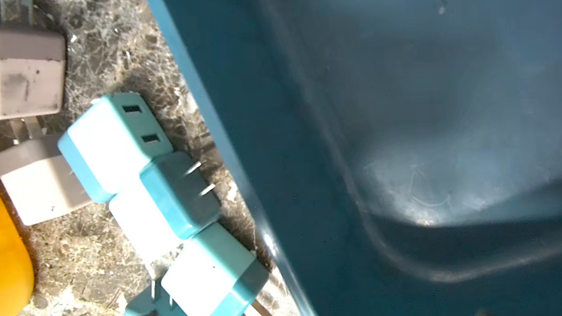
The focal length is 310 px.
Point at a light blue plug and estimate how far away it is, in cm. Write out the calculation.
Location: (114, 140)
Edge pixels: (87, 110), (138, 176)
Apparent size = √((138 - 87)² + (176 - 110)²) = 83 px
Real size ≈ 4.1 cm
Distance = focal length · real size / apparent size = 310 · 4.1 / 83 = 15.3 cm
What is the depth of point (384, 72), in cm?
14.0
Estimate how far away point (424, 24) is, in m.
0.13
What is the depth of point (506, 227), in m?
0.14
